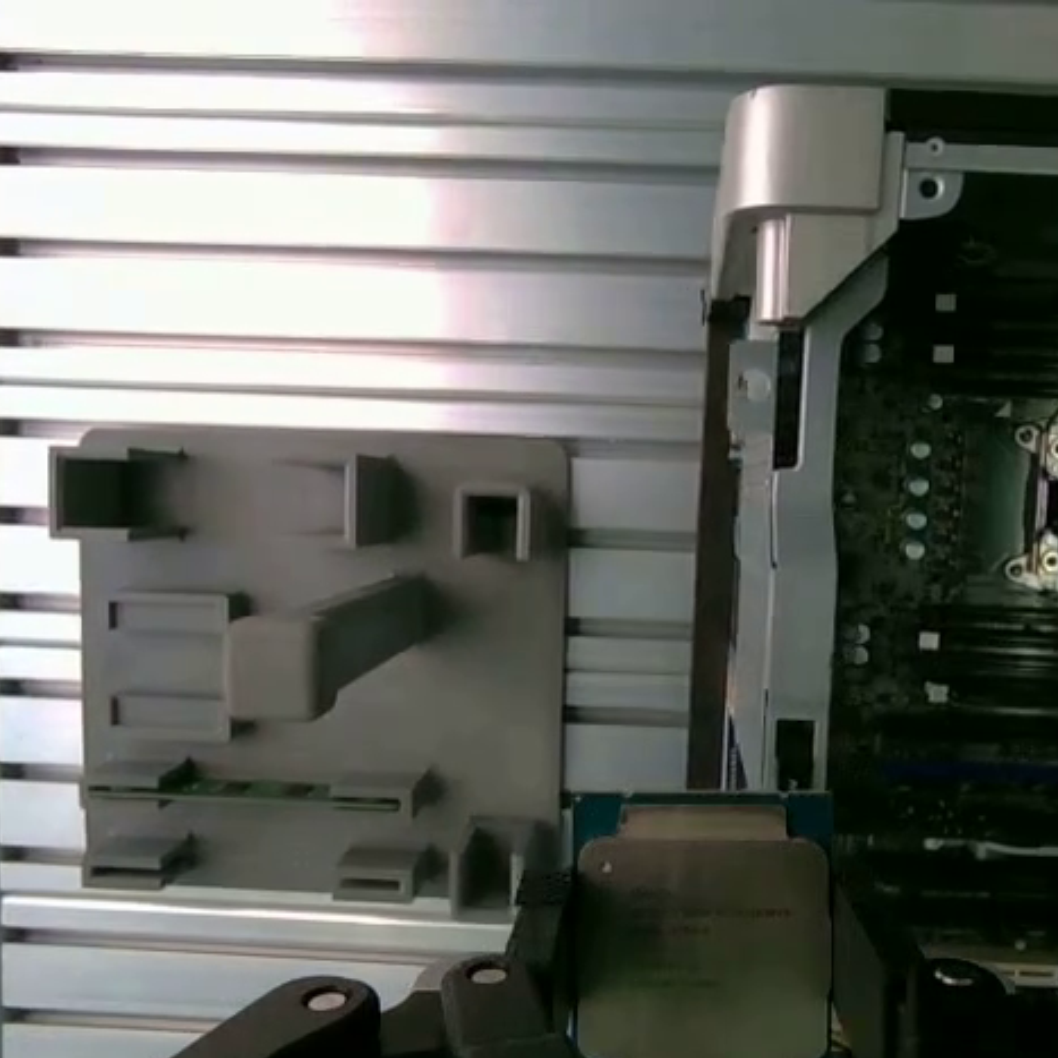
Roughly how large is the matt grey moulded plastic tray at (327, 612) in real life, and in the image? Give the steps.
Physical size ~ 21.7 cm
Opposite edges: (84, 662), (562, 675)
Size in pixels = sqrt((562 - 84)**2 + (675 - 662)**2) = 478 px
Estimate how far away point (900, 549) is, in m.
0.37
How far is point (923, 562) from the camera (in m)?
0.38
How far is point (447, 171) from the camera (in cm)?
39.0
